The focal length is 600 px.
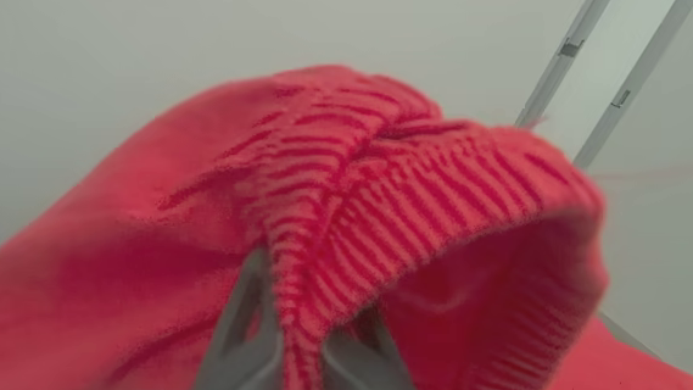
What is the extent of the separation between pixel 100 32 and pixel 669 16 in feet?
2.931

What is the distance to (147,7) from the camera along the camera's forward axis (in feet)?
1.903

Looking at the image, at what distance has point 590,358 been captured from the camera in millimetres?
425

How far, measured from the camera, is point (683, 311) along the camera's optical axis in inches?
39.80

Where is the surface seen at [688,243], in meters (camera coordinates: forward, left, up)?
(1.002, -0.554, -0.079)

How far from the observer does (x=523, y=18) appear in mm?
991

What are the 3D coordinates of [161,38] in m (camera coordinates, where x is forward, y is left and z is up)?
(0.608, 0.191, 0.160)

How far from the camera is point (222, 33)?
0.650 m

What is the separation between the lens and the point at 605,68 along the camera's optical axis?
110.4 cm

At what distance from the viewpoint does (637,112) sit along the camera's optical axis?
105.9cm

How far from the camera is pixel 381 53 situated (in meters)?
0.829

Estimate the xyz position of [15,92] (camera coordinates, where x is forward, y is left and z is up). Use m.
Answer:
(0.545, 0.312, 0.097)

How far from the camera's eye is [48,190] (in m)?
0.626
